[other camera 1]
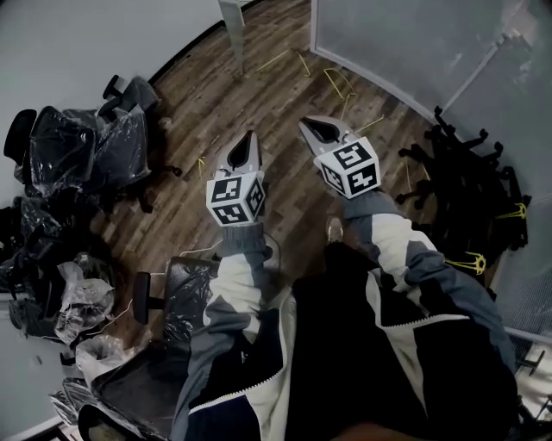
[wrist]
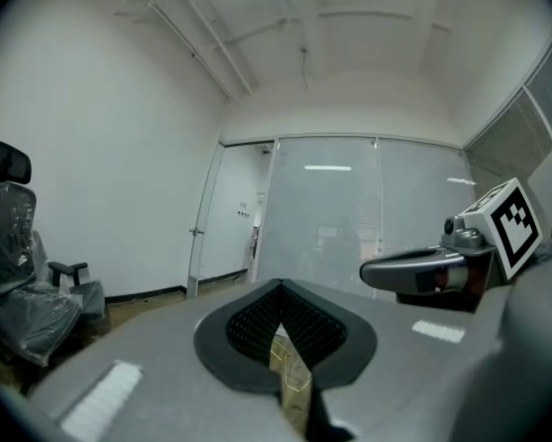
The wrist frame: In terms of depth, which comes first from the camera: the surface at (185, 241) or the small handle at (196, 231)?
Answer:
small handle at (196, 231)
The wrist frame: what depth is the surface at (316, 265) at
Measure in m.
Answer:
1.41
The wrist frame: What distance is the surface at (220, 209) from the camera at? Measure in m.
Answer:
2.29
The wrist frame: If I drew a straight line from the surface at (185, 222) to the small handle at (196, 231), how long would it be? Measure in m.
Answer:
0.95
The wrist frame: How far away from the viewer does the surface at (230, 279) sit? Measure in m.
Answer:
2.84
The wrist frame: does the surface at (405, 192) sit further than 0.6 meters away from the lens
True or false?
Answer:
True.
